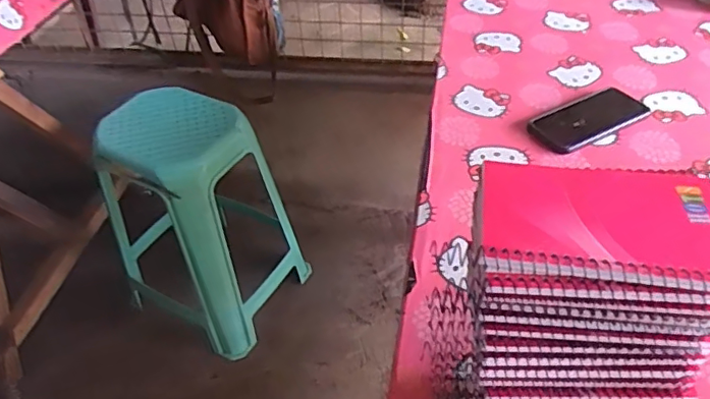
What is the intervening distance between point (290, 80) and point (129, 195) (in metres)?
0.713

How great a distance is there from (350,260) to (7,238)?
37.96 inches

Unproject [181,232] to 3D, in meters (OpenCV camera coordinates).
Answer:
(-0.399, 0.076, 1.319)

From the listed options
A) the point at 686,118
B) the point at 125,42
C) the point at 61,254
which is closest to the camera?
the point at 686,118

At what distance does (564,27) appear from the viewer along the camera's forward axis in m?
1.022

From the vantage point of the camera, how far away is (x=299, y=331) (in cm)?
160.5

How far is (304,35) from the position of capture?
158.7cm

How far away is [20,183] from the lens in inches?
71.10

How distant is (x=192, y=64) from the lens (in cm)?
170.6

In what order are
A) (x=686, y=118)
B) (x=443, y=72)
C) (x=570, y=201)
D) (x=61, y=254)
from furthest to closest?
(x=61, y=254), (x=443, y=72), (x=686, y=118), (x=570, y=201)

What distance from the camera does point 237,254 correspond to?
65.96 inches

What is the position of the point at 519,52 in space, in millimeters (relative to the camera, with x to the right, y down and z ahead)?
(277, -249, 972)

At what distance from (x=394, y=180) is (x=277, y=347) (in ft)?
2.106

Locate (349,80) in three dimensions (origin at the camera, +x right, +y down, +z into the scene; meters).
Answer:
(-0.014, -0.334, 1.616)

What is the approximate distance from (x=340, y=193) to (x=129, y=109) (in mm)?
731

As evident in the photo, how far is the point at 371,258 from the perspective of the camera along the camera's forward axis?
1776mm

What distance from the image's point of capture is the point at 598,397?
36.7 centimetres

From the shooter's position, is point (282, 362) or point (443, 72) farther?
point (282, 362)

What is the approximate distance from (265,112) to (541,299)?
1424 mm

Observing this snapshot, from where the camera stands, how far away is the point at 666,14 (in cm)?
103.0

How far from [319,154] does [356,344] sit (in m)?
0.584

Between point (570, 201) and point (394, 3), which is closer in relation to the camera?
point (570, 201)
